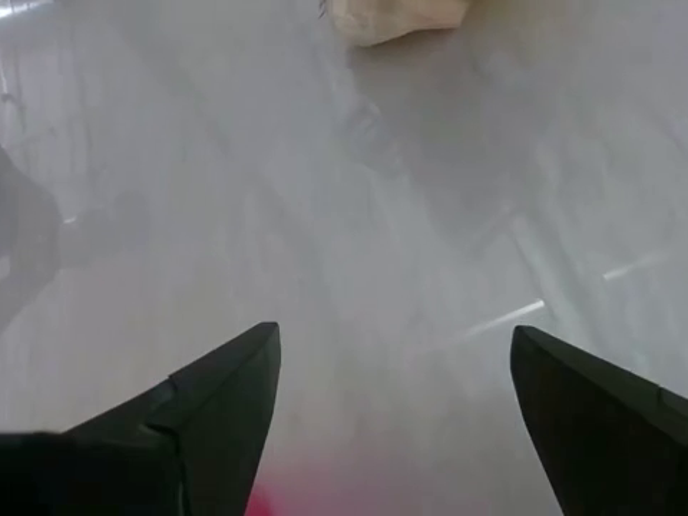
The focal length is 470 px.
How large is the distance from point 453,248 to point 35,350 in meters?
0.199

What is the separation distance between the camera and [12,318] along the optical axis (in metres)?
0.234

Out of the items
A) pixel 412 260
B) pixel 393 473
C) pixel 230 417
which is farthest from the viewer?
pixel 412 260

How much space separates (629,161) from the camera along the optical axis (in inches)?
7.00

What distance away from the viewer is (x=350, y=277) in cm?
19.3

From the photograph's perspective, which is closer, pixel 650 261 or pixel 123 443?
pixel 123 443

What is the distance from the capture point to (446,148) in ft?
0.662

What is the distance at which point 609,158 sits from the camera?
0.181 metres

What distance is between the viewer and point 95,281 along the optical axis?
22.8 centimetres

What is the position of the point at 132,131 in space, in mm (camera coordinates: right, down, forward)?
(-116, -70, 259)

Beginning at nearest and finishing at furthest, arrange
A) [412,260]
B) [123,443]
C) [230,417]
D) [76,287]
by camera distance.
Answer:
[123,443] < [230,417] < [412,260] < [76,287]

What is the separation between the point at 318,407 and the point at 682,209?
153 millimetres

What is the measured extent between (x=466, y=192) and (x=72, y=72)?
0.838ft

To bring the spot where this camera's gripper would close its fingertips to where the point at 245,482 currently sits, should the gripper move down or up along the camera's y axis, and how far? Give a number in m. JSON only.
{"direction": "down", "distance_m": 0.021}

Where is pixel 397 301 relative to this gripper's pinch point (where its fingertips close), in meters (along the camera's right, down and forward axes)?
(0.007, -0.002, 0.075)

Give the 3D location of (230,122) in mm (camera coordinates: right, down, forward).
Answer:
(-58, -69, 241)

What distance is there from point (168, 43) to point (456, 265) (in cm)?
21.8

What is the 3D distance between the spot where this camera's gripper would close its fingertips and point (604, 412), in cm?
4.6

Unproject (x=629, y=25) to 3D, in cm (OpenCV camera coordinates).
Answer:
(12.5, -10.2, 19.9)

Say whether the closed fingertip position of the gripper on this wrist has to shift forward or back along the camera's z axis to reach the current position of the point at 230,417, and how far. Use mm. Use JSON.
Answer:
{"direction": "back", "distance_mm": 34}

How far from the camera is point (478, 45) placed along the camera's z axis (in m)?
0.217

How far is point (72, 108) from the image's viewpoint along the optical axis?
279 mm

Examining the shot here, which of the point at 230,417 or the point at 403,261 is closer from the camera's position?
the point at 230,417

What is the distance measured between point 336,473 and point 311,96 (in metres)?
0.171

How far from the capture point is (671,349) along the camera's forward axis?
5.97 inches

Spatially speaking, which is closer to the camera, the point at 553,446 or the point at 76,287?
the point at 553,446

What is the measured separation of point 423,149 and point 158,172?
0.446 feet
